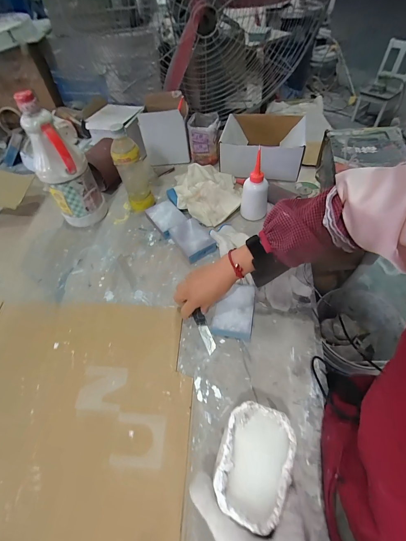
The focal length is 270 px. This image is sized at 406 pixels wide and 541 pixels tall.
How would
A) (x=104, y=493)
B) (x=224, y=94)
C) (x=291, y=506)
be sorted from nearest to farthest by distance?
(x=291, y=506)
(x=104, y=493)
(x=224, y=94)

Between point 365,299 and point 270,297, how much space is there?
754 mm

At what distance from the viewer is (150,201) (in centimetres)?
67.4

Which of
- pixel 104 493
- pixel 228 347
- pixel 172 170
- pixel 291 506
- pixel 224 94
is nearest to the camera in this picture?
pixel 291 506

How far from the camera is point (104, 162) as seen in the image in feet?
2.248

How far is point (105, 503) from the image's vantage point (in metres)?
0.352

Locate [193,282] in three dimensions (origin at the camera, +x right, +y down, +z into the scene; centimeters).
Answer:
(-1.7, 2.1, 45.1)

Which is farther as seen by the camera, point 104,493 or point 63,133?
point 63,133

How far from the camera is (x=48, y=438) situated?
40.0 centimetres

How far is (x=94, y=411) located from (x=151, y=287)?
23.9cm

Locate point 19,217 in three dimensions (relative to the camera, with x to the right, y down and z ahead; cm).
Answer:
(-48.5, -14.0, 69.9)

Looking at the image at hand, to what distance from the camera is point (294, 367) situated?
440 mm

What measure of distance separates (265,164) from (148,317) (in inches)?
19.07

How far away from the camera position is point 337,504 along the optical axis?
29.9 cm

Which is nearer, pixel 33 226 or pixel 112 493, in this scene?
pixel 112 493

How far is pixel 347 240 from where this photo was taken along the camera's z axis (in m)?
0.336

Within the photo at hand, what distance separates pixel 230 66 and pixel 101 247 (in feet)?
2.156

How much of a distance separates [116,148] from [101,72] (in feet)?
1.665

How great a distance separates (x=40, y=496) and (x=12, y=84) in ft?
3.690

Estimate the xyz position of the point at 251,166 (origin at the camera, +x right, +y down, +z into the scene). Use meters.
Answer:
(0.133, -0.287, 0.732)

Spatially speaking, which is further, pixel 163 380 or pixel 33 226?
pixel 33 226

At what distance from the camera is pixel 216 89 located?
2.775 ft

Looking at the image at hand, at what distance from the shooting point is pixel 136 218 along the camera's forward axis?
68.5 cm
